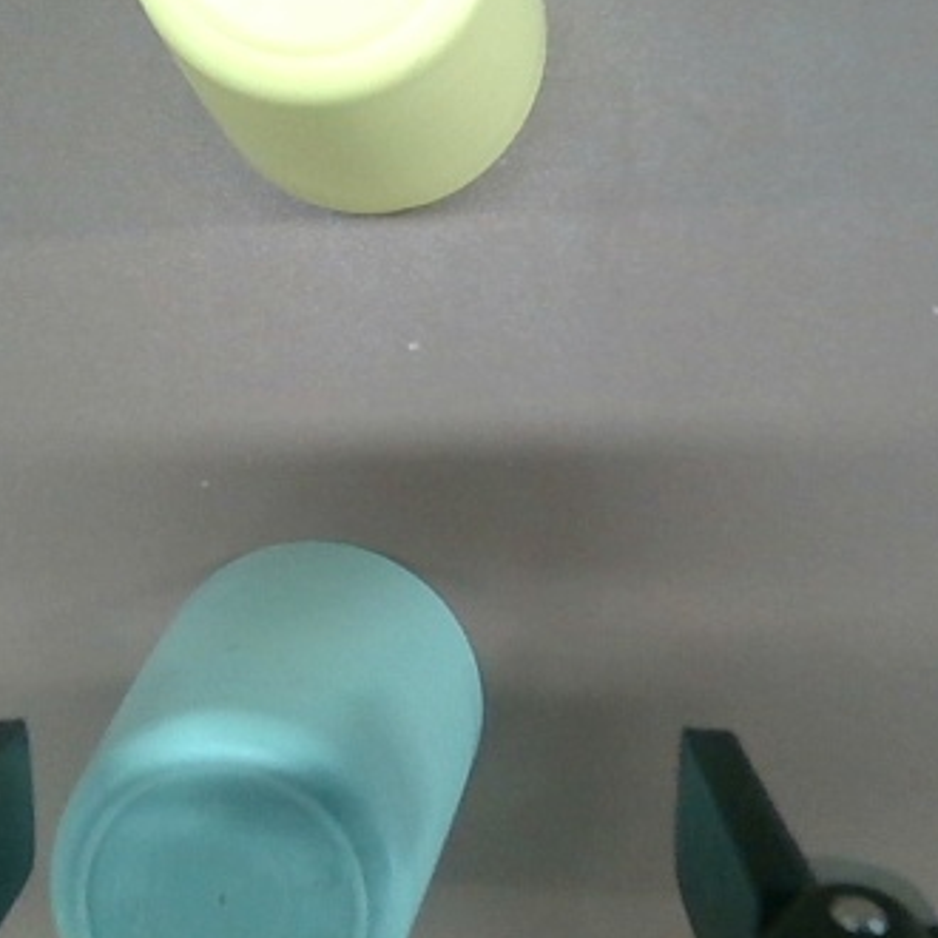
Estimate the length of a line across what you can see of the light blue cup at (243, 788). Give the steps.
Real size ≈ 5.5 cm
Edges: (107, 735), (433, 862)
Size in the image = √((433 - 107)² + (862 - 735)²) = 350 px
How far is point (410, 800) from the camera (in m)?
0.176
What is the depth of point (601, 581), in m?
0.243
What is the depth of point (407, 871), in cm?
16.7
